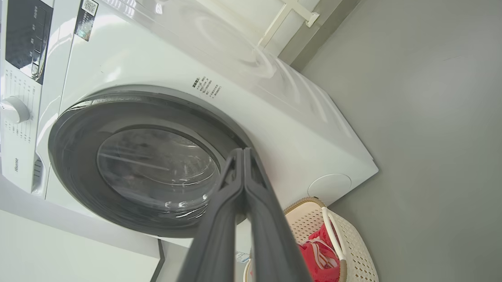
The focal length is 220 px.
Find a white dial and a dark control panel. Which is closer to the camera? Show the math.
White dial: pixel (14, 109), depth ~ 43.7 cm
Dark control panel: pixel (29, 38), depth ~ 36.6 cm
Depths: 36.6 < 43.7
Closer: dark control panel
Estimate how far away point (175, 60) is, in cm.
37.8
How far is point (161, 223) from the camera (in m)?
0.63
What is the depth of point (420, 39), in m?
0.63
